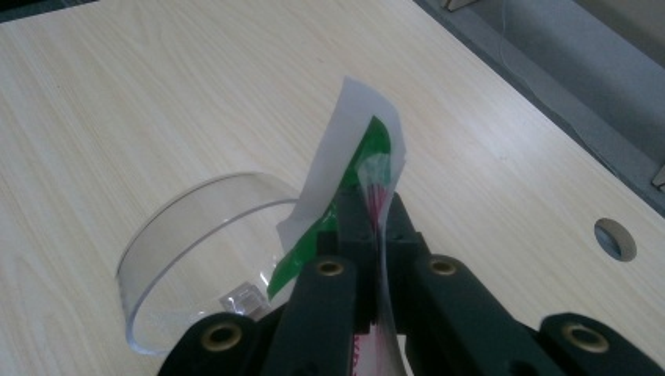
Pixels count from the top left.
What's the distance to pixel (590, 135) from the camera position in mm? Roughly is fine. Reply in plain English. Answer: Its depth is about 1331 mm.
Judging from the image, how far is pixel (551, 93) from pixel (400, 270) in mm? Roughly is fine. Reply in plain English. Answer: Around 1643 mm, point to point.
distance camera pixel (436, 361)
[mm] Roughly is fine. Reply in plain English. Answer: Somewhere near 59 mm.
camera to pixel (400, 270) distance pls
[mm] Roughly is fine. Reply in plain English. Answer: Around 78 mm.
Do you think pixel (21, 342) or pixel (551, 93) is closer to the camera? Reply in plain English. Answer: Pixel (21, 342) is the nearer one.
